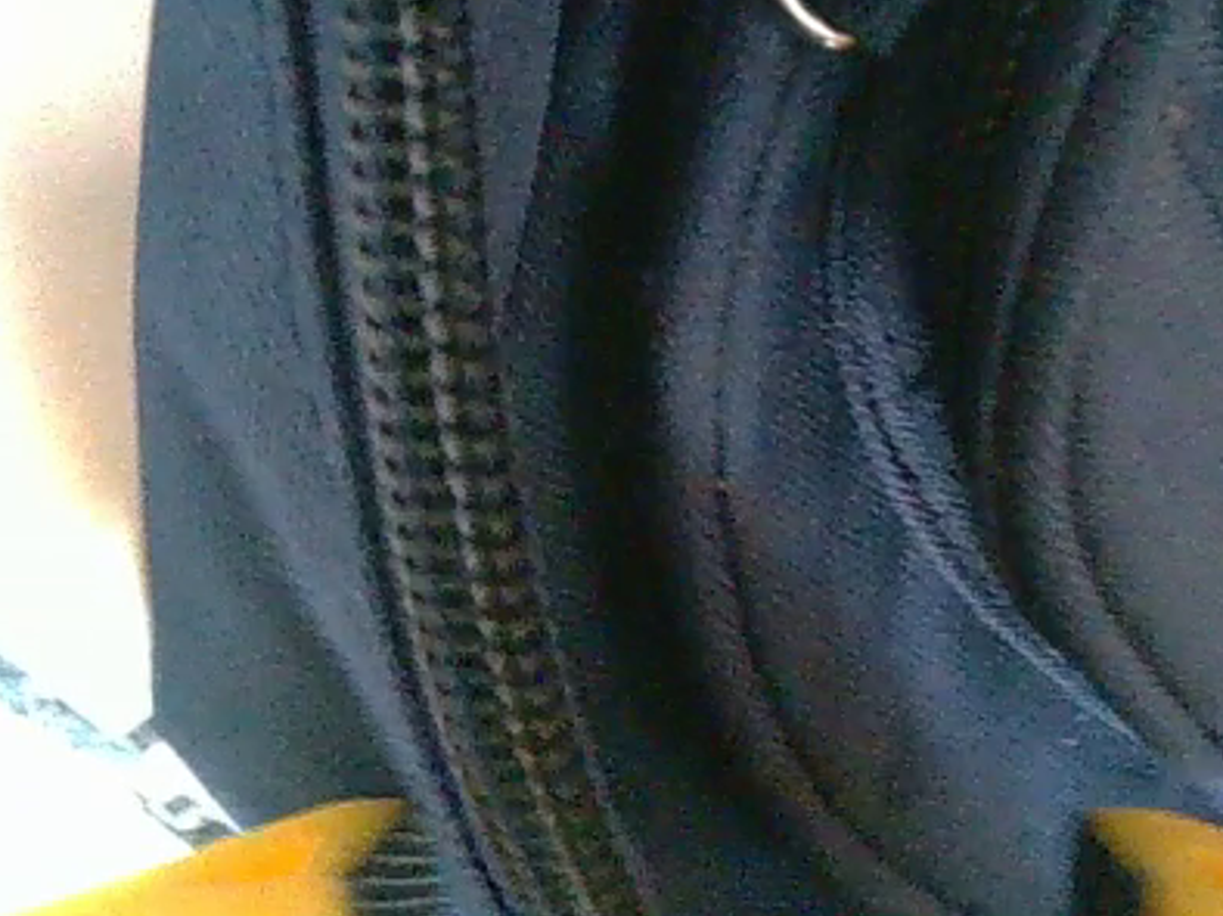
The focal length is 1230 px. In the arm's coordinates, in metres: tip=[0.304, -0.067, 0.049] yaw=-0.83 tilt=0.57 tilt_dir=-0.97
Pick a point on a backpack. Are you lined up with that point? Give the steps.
Backpack: at (932, 262)
Going straight down, the gripper lands at: (633, 719)
Gap right in the picture ≈ 0.029 m
Gap up in the picture ≈ 0.036 m
Picture right, in the arm's axes = (cos(yaw), sin(yaw)) = (cos(-0.83), sin(-0.83)) = (0.675, -0.738)
Picture up, in the arm's axes = (-sin(yaw), cos(yaw)) = (0.738, 0.675)
Move = gap right × picture right + gap up × picture up = 0.029 × (0.675, -0.738) + 0.036 × (0.738, 0.675) = (0.046, 0.003) m
New position = tip + move = (0.304, -0.067) + (0.046, 0.003) = (0.350, -0.064) m
Distance to move = √(0.046² + 0.003²) = 0.046 m
Lined up (within 0.02 m)? 0.046 ≥ 0.02, so no
